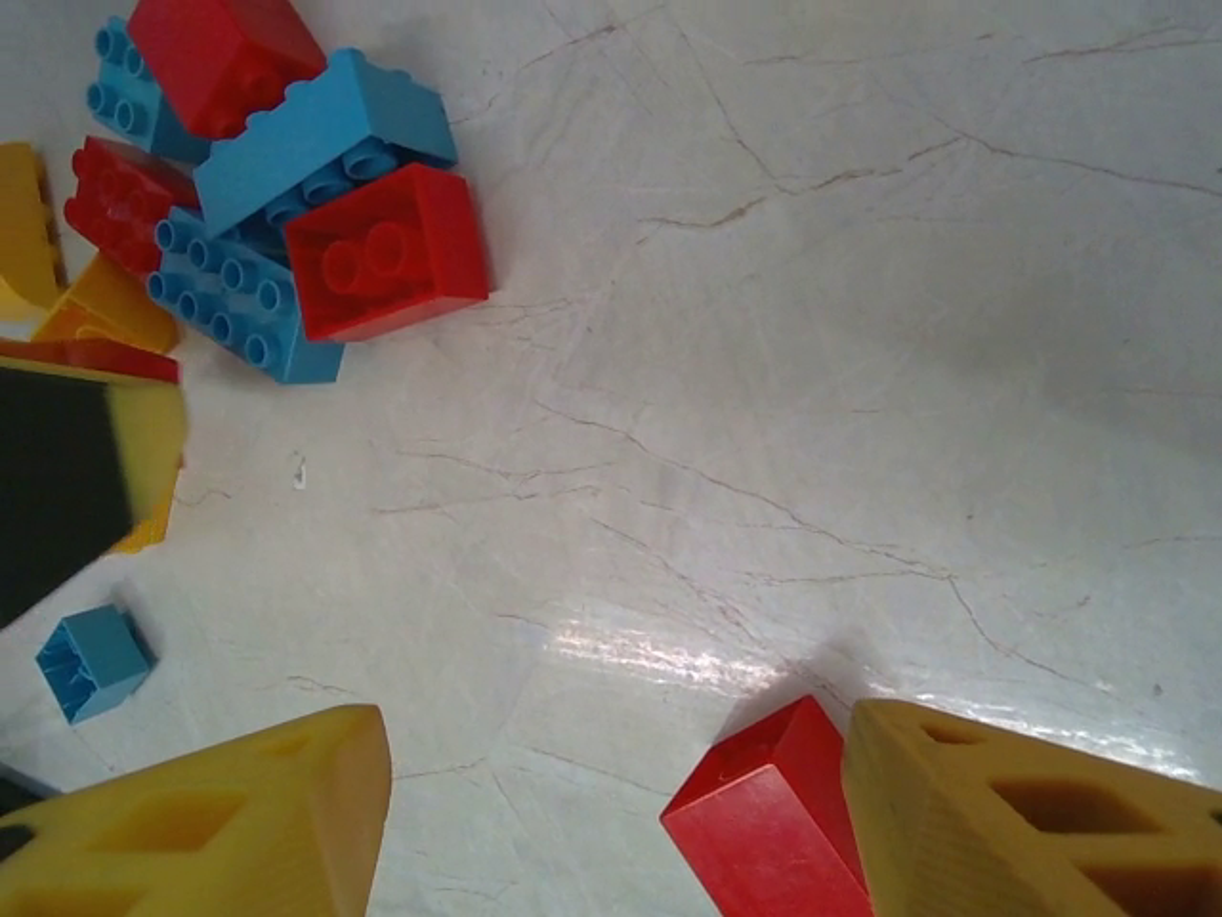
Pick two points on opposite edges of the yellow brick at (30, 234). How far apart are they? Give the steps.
Actual span ~ 6.4 cm
Edges: (30, 148), (30, 318)
Apparent span = 318 - 148 = 170 px
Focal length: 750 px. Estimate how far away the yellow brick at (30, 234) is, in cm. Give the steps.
Distance = focal length * actual span / apparent span = 750 * 6.4 / 170 = 28.2 cm
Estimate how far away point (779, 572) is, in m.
0.170
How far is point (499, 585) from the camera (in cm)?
20.9
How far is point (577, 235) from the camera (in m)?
0.183
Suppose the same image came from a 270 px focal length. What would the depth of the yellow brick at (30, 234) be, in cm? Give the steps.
Distance = focal length * actual span / apparent span = 270 * 6.4 / 170 = 10.2 cm
